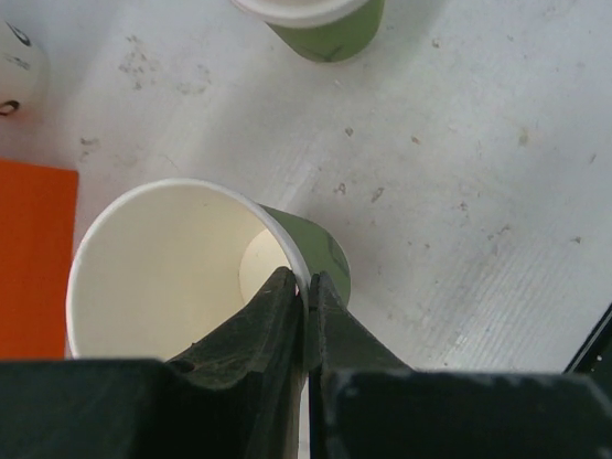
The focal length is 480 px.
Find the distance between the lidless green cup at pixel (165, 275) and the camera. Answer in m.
Maybe 0.193 m.
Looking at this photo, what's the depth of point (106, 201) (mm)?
About 343 mm from the camera.
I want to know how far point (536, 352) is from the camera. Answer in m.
It's 0.292 m away.
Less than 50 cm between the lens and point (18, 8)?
yes
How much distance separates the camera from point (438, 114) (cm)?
Close to 30.0 cm.
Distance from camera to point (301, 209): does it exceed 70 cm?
no
